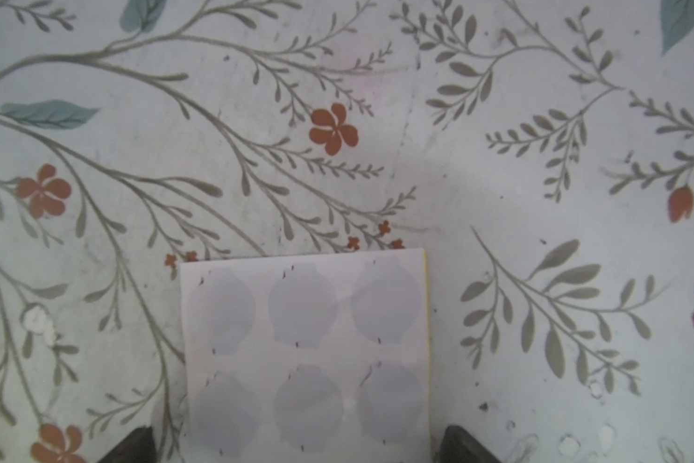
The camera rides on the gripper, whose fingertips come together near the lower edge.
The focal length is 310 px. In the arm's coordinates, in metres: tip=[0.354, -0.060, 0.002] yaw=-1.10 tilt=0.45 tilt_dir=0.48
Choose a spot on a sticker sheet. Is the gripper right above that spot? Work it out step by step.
Sticker sheet: pixel (305, 357)
Going straight down, the gripper lands at: (305, 441)
Gap right in the image: about 0.000 m
Gap up in the image: about 0.024 m
Image right, in the arm's axes = (cos(yaw), sin(yaw)) = (cos(-1.10), sin(-1.10)) = (0.454, -0.891)
Image up, in the arm's axes = (-sin(yaw), cos(yaw)) = (0.891, 0.454)
Move = gap right * image right + gap up * image up = 0.000 * (0.454, -0.891) + 0.024 * (0.891, 0.454) = (0.021, 0.011) m
Target = tip + move = (0.354, -0.060) + (0.021, 0.011) = (0.375, -0.049) m
Distance to move = sqrt(0.021^2 + 0.011^2) = 0.024 m
Lined up (within 0.02 m)? 0.024 >= 0.02, so no
